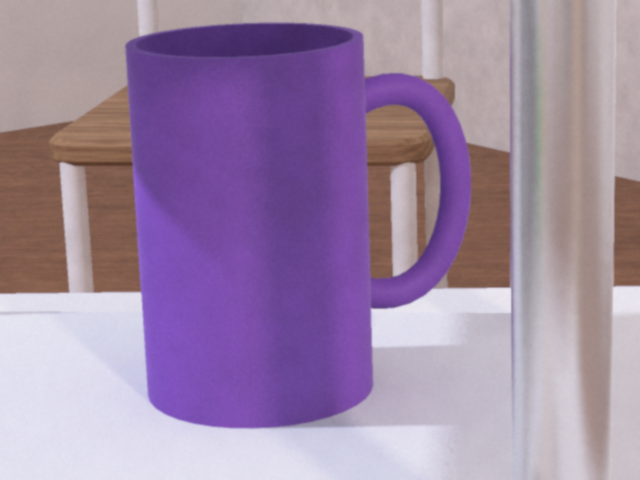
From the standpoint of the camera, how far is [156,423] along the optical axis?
51.7 centimetres

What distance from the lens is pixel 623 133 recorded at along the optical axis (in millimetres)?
3618

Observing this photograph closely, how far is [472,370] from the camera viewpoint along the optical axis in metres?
0.553

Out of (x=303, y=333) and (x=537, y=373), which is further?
(x=303, y=333)

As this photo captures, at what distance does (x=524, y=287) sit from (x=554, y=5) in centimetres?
6.0

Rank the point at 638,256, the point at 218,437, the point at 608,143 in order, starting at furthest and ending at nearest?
the point at 638,256 → the point at 218,437 → the point at 608,143

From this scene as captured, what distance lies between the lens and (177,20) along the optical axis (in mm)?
4603

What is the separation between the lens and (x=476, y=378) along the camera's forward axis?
0.545 metres

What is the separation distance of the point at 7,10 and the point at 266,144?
393.1cm

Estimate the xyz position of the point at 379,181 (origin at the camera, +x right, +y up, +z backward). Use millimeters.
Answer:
(128, 126, -3686)

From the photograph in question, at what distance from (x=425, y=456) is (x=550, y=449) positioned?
12.1cm

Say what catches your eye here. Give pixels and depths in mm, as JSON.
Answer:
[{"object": "mug", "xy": [269, 218], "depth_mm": 494}]

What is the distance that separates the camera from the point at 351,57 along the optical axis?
0.500 m

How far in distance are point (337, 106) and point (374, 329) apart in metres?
0.123

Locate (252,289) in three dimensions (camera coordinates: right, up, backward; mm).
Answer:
(-20, -14, -499)

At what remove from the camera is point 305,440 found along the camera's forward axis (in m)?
0.499

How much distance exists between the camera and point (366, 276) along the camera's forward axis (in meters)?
0.525

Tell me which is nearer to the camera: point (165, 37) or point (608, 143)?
point (608, 143)
